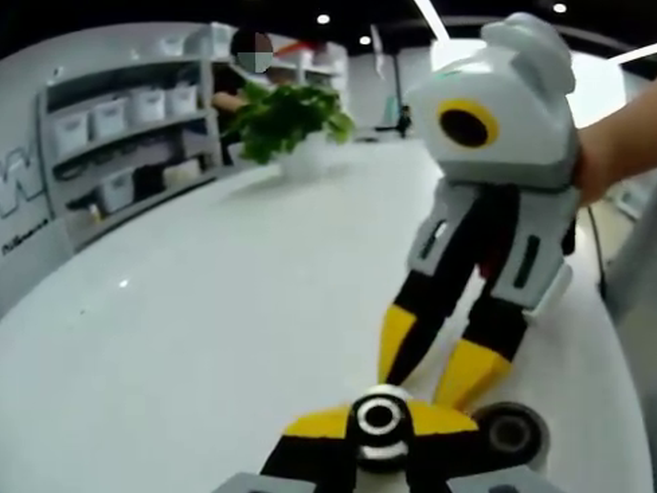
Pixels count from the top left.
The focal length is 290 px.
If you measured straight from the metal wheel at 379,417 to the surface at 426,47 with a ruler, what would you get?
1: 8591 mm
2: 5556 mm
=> 2
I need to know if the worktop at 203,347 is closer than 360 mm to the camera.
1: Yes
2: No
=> 1
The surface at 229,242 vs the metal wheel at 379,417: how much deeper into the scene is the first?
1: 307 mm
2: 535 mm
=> 1
